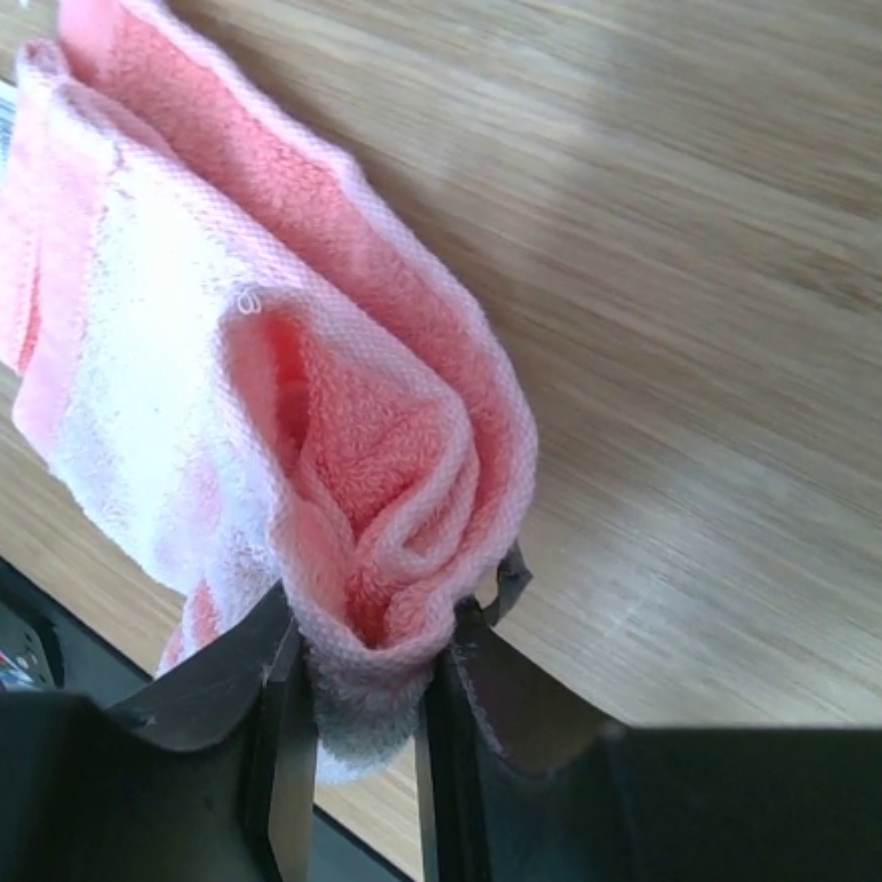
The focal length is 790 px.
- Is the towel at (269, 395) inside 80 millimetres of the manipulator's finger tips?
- Yep
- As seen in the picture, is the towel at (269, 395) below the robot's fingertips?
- Nope
